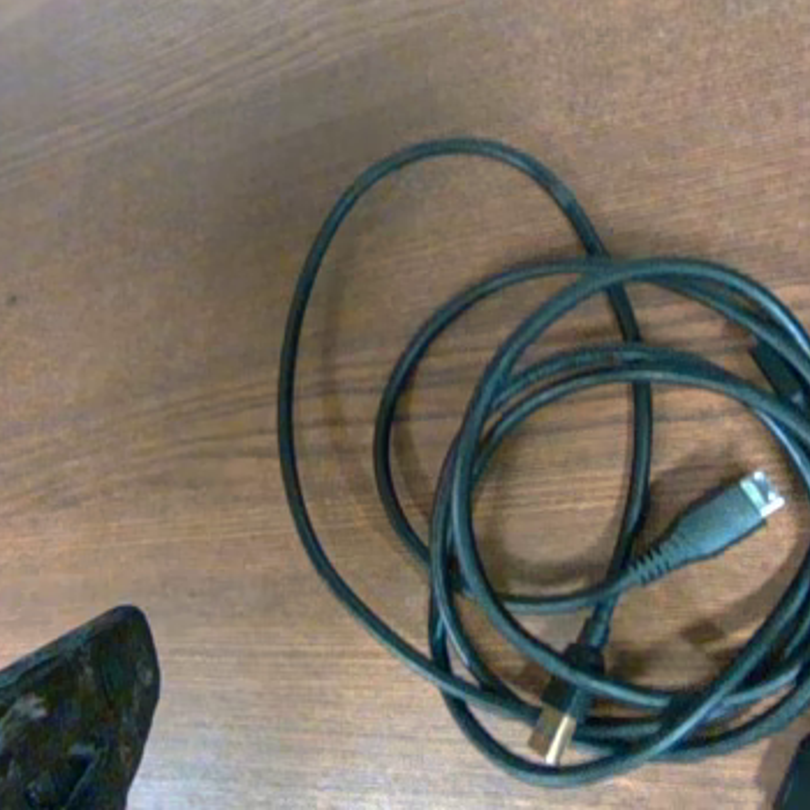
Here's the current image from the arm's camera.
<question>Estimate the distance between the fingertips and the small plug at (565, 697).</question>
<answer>13 centimeters in a straight line.</answer>
